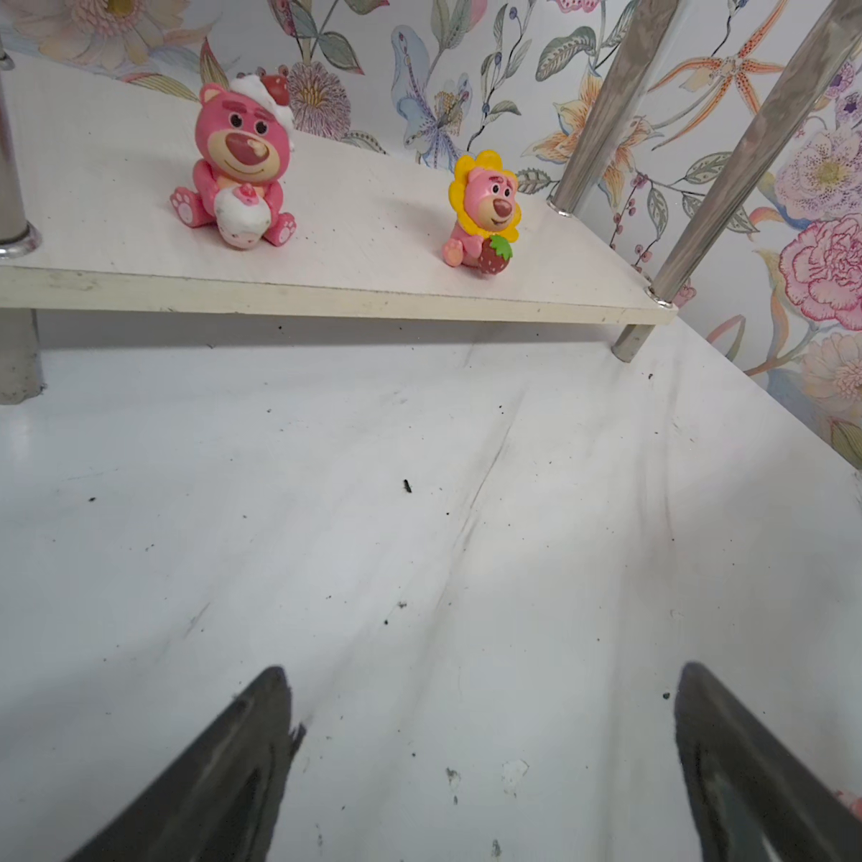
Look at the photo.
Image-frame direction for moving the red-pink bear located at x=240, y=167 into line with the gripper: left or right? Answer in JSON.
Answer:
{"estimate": "right"}
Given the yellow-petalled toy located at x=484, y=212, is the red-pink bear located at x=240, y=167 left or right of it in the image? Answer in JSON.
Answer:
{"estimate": "left"}
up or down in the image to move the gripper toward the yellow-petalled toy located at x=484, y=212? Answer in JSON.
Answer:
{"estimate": "up"}
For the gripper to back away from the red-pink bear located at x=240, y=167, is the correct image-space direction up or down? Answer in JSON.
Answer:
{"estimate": "down"}
